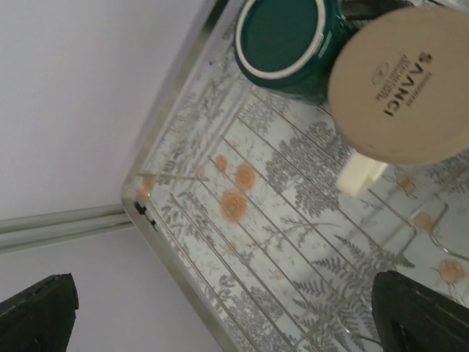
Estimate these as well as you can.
the dark green mug depth value:
21.3 cm
sideways and up-down TCP shift to the dark green mug:
right 4.8 cm, up 6.8 cm
